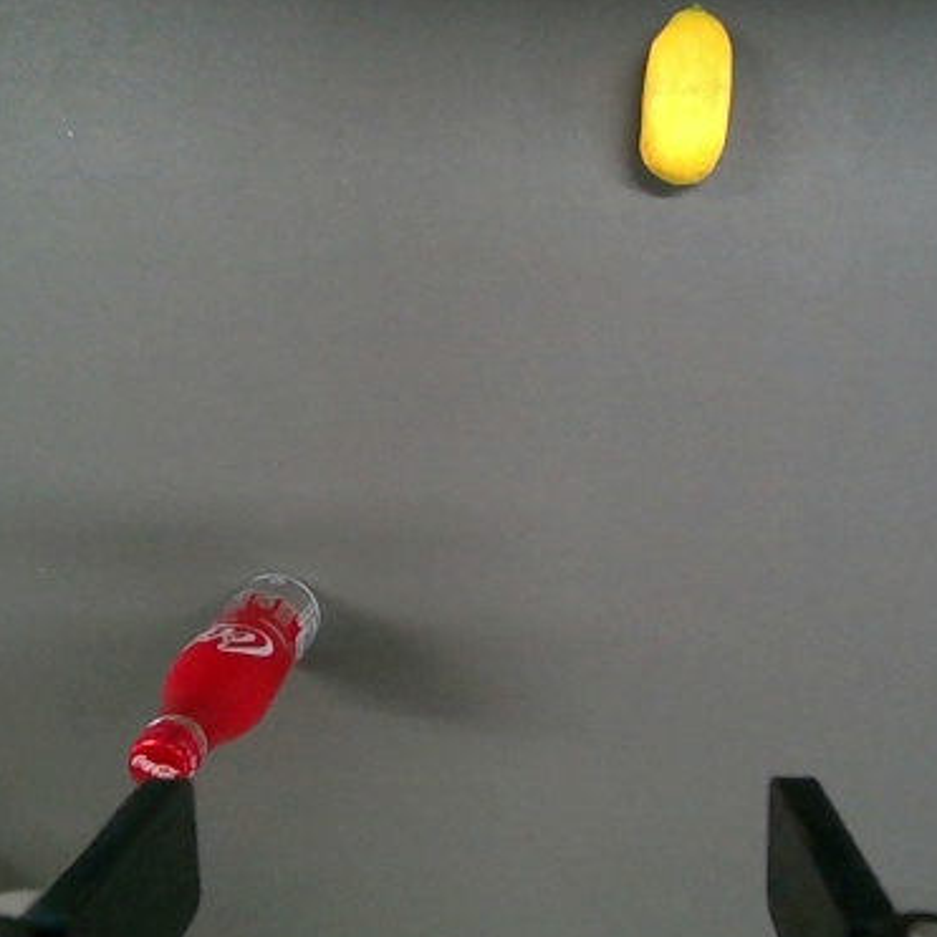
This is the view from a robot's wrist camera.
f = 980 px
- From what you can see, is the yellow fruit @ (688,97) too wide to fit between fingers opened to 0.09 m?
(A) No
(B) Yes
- (A)
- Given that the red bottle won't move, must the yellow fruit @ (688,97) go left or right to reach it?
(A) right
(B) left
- (B)
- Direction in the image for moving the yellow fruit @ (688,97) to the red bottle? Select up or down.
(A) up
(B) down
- (B)
